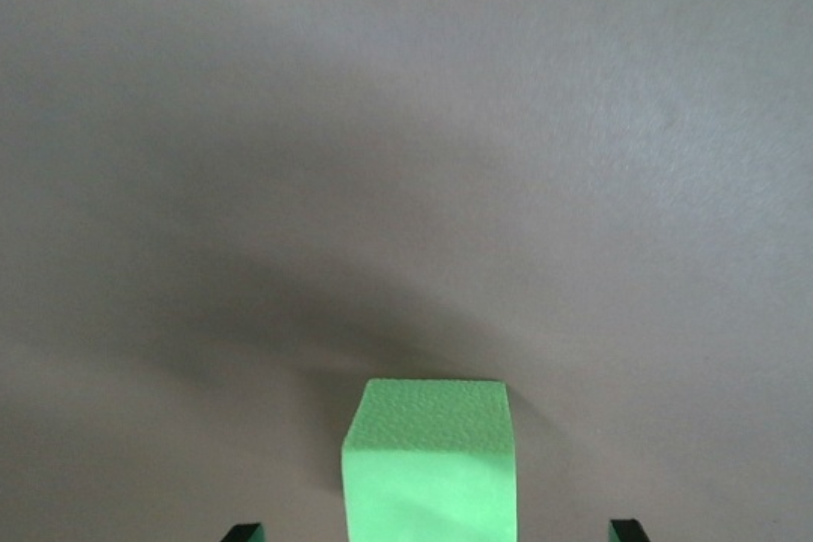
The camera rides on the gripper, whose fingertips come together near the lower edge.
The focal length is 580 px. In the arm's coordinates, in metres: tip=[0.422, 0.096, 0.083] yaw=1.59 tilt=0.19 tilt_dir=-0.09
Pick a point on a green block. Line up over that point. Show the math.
Green block: at (429, 446)
Spot straight below the gripper: (444, 483)
Gap right in the image ≈ -0.005 m
Gap up in the image ≈ 0.011 m
Image right, in the arm's axes = (cos(yaw), sin(yaw)) = (cos(1.59), sin(1.59)) = (-0.019, 1.000)
Image up, in the arm's axes = (-sin(yaw), cos(yaw)) = (-1.000, -0.019)
Move = gap right × image right + gap up × image up = -0.005 × (-0.019, 1.000) + 0.011 × (-1.000, -0.019) = (-0.011, -0.005) m
Goal = tip + move = (0.422, 0.096) + (-0.011, -0.005) = (0.411, 0.091) m
Distance to move = √((-0.011)² + (-0.005)²) = 0.012 m
Lined up already (within 0.02 m)? 0.012 < 0.02, so yes
